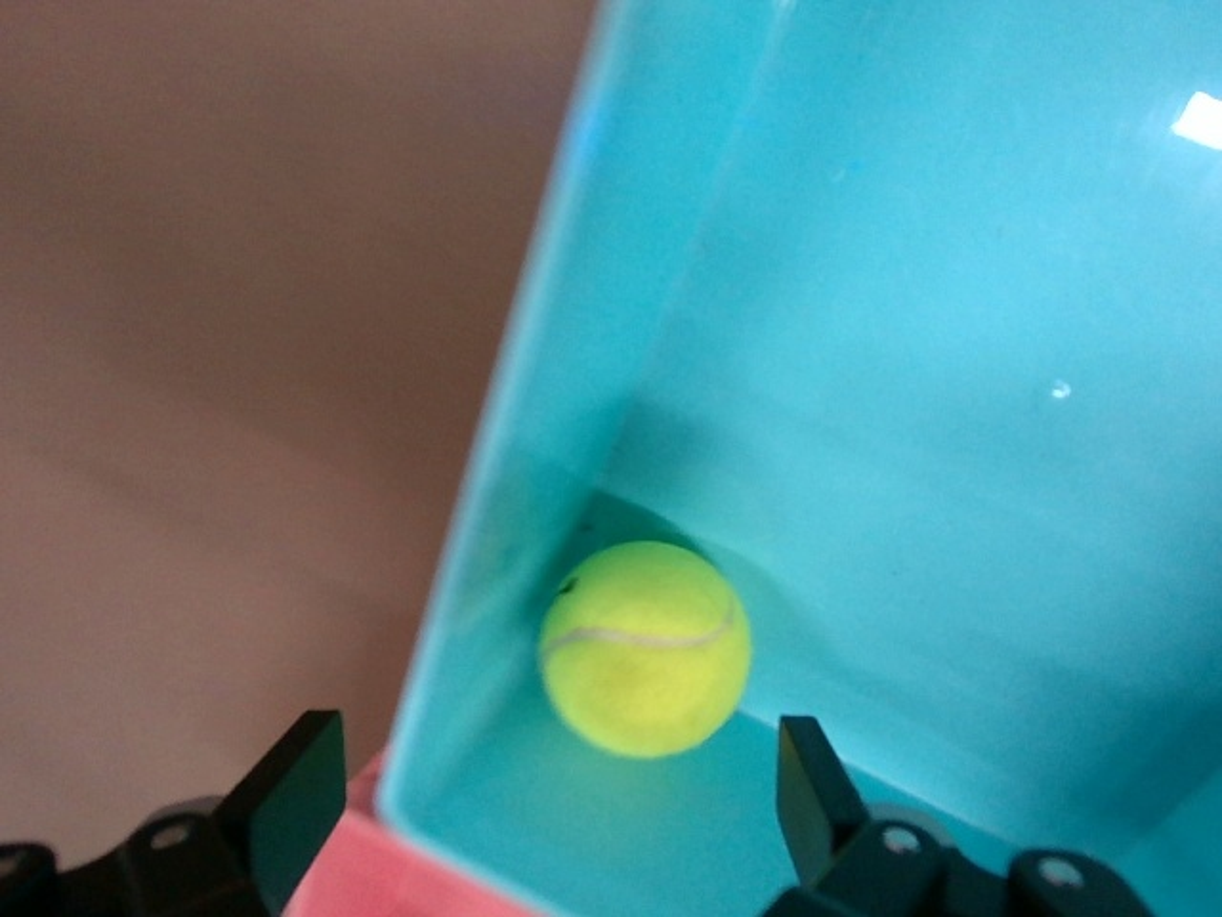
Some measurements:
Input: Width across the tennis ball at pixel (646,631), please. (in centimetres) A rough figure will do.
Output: 7 cm
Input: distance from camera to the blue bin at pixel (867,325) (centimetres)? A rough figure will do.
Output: 23 cm
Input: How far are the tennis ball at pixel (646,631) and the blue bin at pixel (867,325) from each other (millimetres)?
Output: 119 mm
